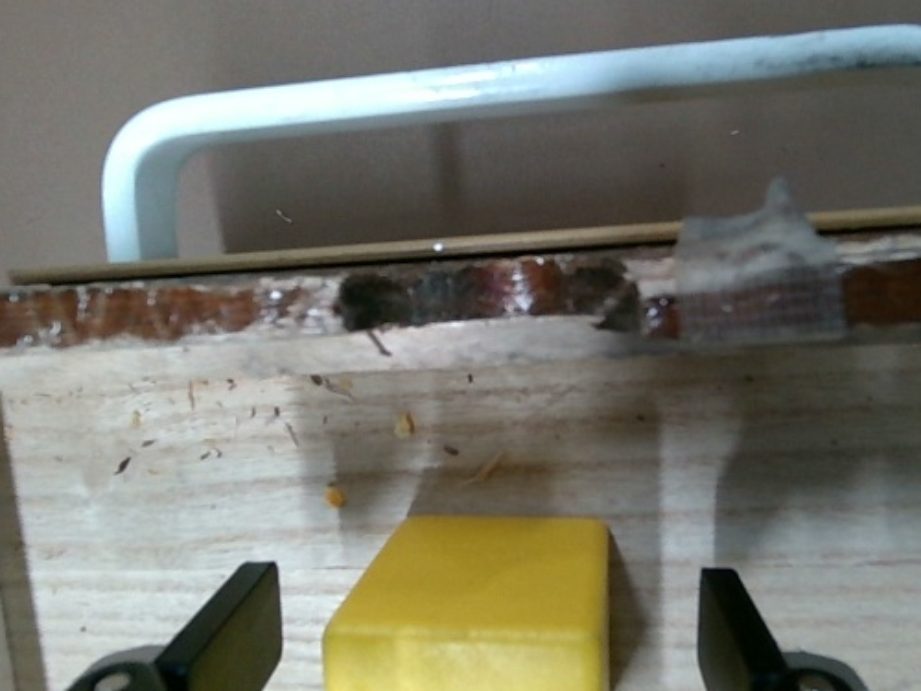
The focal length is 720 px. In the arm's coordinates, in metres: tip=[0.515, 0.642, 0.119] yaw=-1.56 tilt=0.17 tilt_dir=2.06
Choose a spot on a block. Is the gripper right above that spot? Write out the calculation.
Block: pixel (474, 625)
Spot straight below the gripper: (497, 584)
Error right in the picture ≈ 0.004 m
Error up in the picture ≈ 0.015 m, ignoring height (the point only appears below the landing spot because of the viewpoint)
Picture right, in the arm's axes = (cos(yaw), sin(yaw)) = (cos(-1.56), sin(-1.56)) = (0.011, -1.000)
Picture up, in the arm's axes = (-sin(yaw), cos(yaw)) = (1.000, 0.011)
Move = error right × picture right + error up × picture up = 0.004 × (0.011, -1.000) + 0.015 × (1.000, 0.011) = (0.015, -0.004) m
New position = tip + move = (0.515, 0.642) + (0.015, -0.004) = (0.530, 0.638) m
Distance to move = √(0.015² + (-0.004)²) = 0.016 m
Lined up (within 0.02 m)? 0.016 < 0.02, so yes
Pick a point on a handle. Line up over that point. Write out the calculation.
Handle: pixel (540, 72)
Spot straight below the gripper: (497, 584)
Error right in the picture ≈ 0.014 m
Error up in the picture ≈ 0.110 m
Picture right, in the arm's axes = (cos(yaw), sin(yaw)) = (cos(-1.56), sin(-1.56)) = (0.011, -1.000)
Picture up, in the arm's axes = (-sin(yaw), cos(yaw)) = (1.000, 0.011)
Move = error right × picture right + error up × picture up = 0.014 × (0.011, -1.000) + 0.110 × (1.000, 0.011) = (0.110, -0.013) m
New position = tip + move = (0.515, 0.642) + (0.110, -0.013) = (0.625, 0.629) m
Distance to move = √(0.110² + (-0.013)²) = 0.111 m
Lined up already (within 0.02 m)? 0.111 ≥ 0.02, so no
